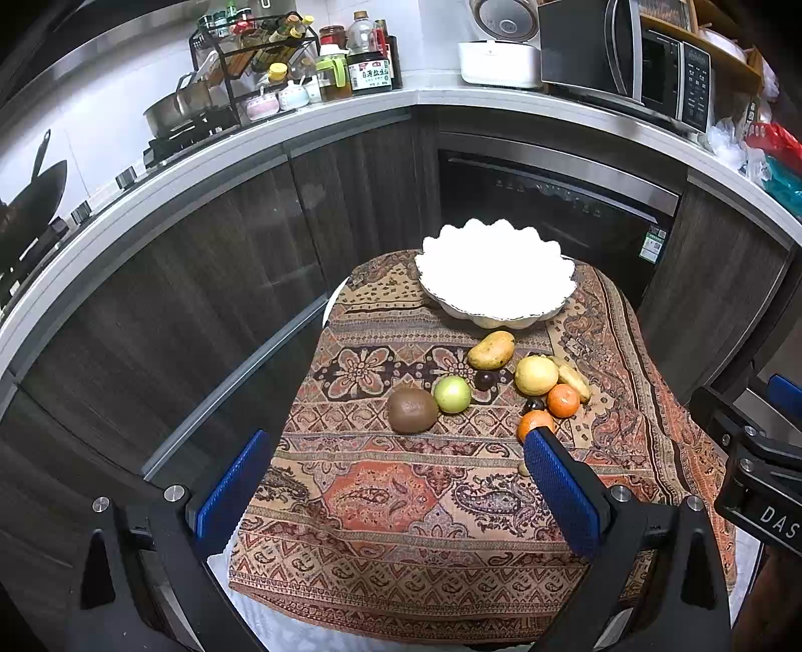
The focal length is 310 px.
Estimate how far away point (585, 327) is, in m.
0.47
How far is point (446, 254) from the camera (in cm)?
57.8
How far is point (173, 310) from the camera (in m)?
0.40
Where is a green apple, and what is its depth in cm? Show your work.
Pixel: (452, 392)
Endpoints: (442, 377), (462, 410)
Size in pixels = √((462 - 442)² + (410 - 377)²) = 39 px
Actual size ≈ 4.9 cm
Distance = focal length × actual size / size in pixels = 310 × 4.9 / 39 = 38.9 cm
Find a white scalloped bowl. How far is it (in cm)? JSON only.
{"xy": [496, 275], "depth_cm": 56.8}
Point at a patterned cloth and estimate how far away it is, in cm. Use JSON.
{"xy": [371, 530], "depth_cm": 30.6}
